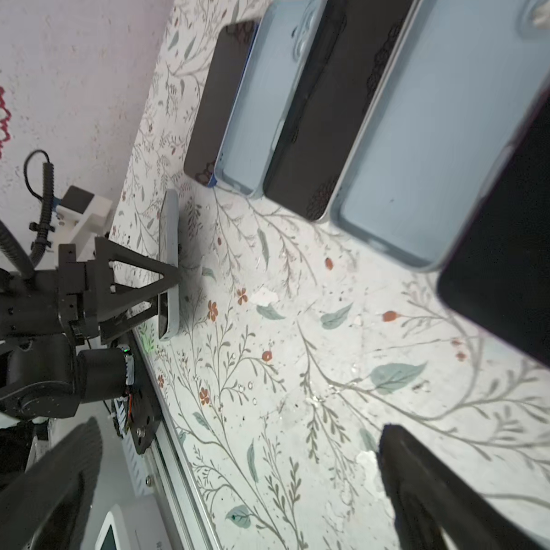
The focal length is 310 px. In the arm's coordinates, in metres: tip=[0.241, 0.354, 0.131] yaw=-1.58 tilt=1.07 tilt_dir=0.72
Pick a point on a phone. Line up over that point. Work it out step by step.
Phone: at (361, 27)
Going straight down, the gripper lands at: (400, 402)
Offset right in the image: about 0.012 m (measured parallel to the ground, though from here the point appears left of the landing spot)
Offset up in the image: about 0.207 m
Image right, in the arm's axes = (cos(yaw), sin(yaw)) = (cos(-1.58), sin(-1.58)) = (-0.009, -1.000)
Image up, in the arm's axes = (-sin(yaw), cos(yaw)) = (1.000, -0.009)
Move = offset right * image right + offset up * image up = 0.012 * (-0.009, -1.000) + 0.207 * (1.000, -0.009) = (0.207, -0.014) m
Goal = tip + move = (0.241, 0.354) + (0.207, -0.014) = (0.448, 0.340) m
Length of the move = sqrt(0.207^2 + (-0.014)^2) = 0.207 m
Lined up already (within 0.02 m)? 0.207 >= 0.02, so no
